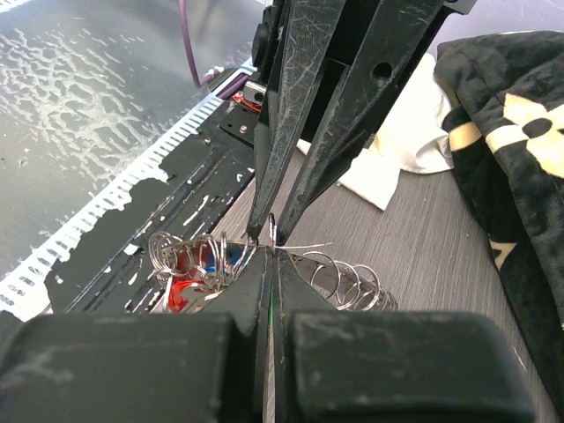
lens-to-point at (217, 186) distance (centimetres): 43.0
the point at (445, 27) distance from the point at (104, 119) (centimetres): 57.8
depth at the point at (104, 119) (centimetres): 44.7
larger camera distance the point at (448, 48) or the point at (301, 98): point at (448, 48)
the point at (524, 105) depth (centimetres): 42.4
